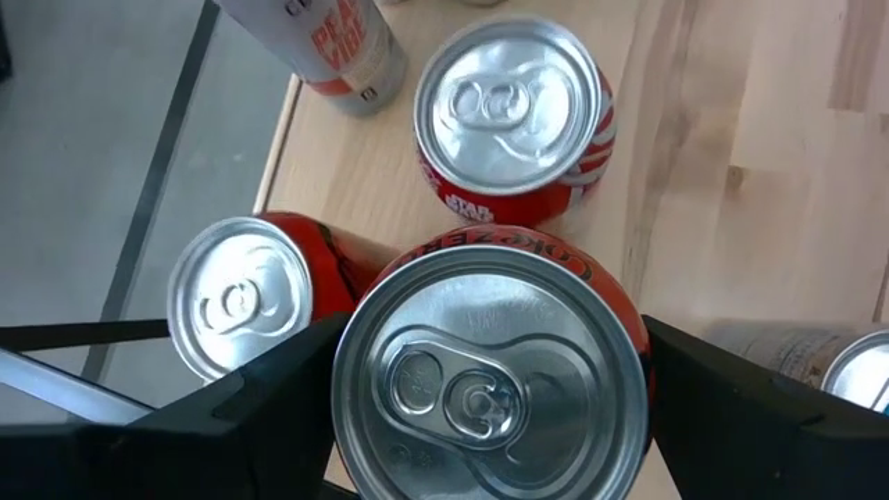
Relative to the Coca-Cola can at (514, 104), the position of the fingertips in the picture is lower.
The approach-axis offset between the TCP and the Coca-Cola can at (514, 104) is 39 millimetres.
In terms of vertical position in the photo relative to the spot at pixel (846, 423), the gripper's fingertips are further up.
